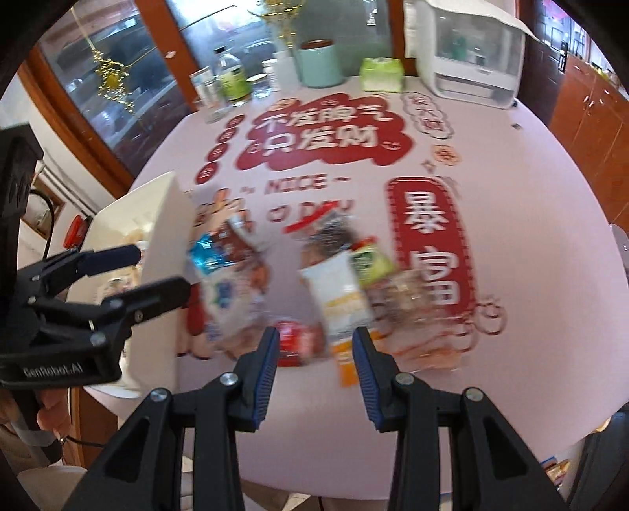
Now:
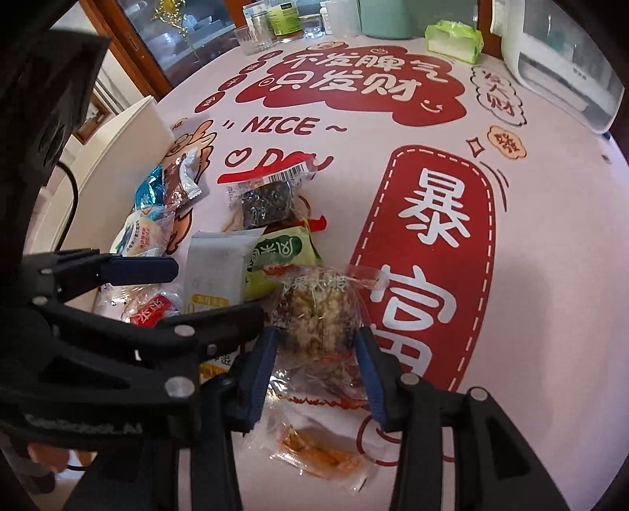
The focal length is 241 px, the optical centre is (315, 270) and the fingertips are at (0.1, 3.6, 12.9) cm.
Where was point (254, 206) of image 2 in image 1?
[329, 240]
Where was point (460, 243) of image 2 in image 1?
[444, 226]
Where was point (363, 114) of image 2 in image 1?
[352, 164]
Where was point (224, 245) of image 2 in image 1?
[331, 268]
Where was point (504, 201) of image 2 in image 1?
[458, 194]
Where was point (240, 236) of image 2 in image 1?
[334, 260]
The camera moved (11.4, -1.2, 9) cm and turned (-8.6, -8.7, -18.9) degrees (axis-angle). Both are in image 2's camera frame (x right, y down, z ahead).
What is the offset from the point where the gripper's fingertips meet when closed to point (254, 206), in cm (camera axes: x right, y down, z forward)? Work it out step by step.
Same point in image 1: (329, 240)
Lens distortion: small
Corrected for the turn = (329, 240) rotated by (8.6, 8.7, 18.9) degrees = (382, 214)
Parallax in x = 382 − 254 = 128 px
Pixels from centre = 382 − 315 = 67 px
Depth = (focal length × move right − pixels from centre × move ahead) ÷ parallax = (241 × 11.4 − 67 × 9) ÷ 128 = (2747.4 − 603) ÷ 128 = 2144.4 ÷ 128 = 16.8 cm
Right of the camera ≈ -4.4 cm
Down from the camera ≈ -4.7 cm
From the fingertips = (right, down, depth) − fingertips = (-4.4, -4.7, 16.8) − (0.1, 3.6, 12.9) = (-4.5, -8.3, 3.9) cm
If I closed now, would that point be between the fingertips? no
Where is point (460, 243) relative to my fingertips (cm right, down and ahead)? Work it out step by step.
Same point in image 1: (444, 226)
Lens distortion: too large to triangulate
Estimated depth ≈ 14.4 cm
Right of the camera ≈ 10.0 cm
Down from the camera ≈ -1.9 cm
From the fingertips = (right, down, depth) − fingertips = (10.0, -1.9, 14.4) − (0.1, 3.6, 12.9) = (9.9, -5.5, 1.5) cm
If I closed now, would that point be between the fingertips? no
